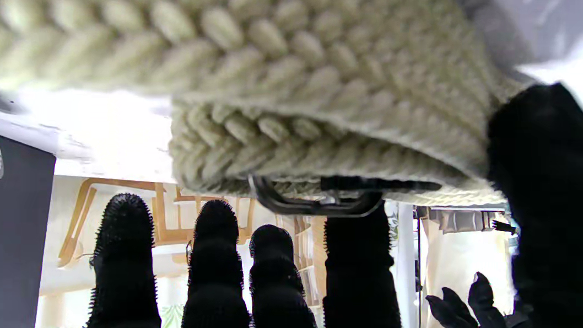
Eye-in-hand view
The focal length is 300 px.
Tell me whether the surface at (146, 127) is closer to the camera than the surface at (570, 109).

nope

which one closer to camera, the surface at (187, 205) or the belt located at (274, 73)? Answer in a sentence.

From the camera's viewpoint, the closer of the surface at (187, 205) and the belt located at (274, 73) is the belt located at (274, 73).

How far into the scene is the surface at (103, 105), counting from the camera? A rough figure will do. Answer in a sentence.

The depth at the surface at (103, 105) is 13 centimeters.

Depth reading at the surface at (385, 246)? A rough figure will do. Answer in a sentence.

Relative to the camera, the surface at (385, 246) sits at a depth of 10 centimeters.

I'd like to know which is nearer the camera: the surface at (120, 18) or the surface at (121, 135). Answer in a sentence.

Comparing the surface at (120, 18) and the surface at (121, 135), the smaller distance from the camera belongs to the surface at (120, 18).

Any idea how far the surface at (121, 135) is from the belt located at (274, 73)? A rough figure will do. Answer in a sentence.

The actual distance between the surface at (121, 135) and the belt located at (274, 73) is close to 17 centimeters.

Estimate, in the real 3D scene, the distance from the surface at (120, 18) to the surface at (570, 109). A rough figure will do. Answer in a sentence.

The straight-line distance between the surface at (120, 18) and the surface at (570, 109) is 8 centimeters.

